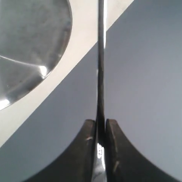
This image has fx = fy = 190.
Query: Give me the direct distance from the spot at (37, 29) to the flat round steel plate at pixel (18, 49). A rough figure will do.
Result: 4 cm.
Query: What depth does the camera see the flat round steel plate at pixel (18, 49) at? A rough figure will do.
Result: 29 cm.
Query: Does the spot at (132, 16) fall at a range of less than 80 cm from the camera? Reply YES or NO.
Result: YES.
Query: I want to know how far the spot at (169, 92) is from the camera. A rough figure will do.
Result: 48 cm.
Query: Could you figure out which of the spot at (148, 23) and the spot at (120, 165) is farther away?
Result: The spot at (148, 23).
